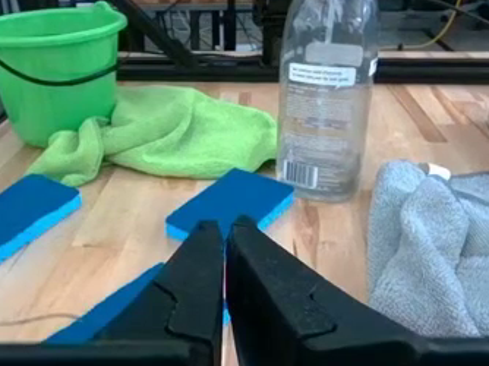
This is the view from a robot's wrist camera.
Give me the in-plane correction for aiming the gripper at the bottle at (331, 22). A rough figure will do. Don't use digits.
Ten centimetres right, then three centimetres up.
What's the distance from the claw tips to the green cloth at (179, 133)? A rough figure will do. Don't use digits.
Forty-one centimetres.
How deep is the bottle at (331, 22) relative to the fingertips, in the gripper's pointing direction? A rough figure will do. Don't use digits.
Twenty-eight centimetres.
